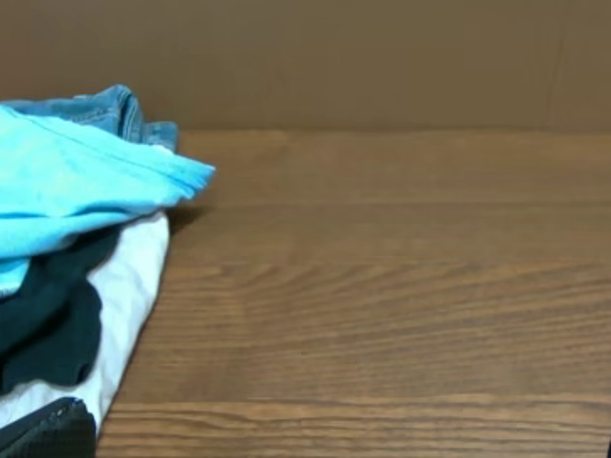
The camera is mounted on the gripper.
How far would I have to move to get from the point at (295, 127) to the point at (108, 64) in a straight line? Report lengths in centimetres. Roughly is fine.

20 centimeters

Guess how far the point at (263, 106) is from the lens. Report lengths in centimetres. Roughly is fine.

61 centimeters

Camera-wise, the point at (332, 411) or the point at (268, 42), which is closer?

the point at (332, 411)

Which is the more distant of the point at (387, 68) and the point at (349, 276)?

the point at (387, 68)

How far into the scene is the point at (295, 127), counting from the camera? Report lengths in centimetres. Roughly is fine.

61 centimeters

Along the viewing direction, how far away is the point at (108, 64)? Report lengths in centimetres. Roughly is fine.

59 centimeters

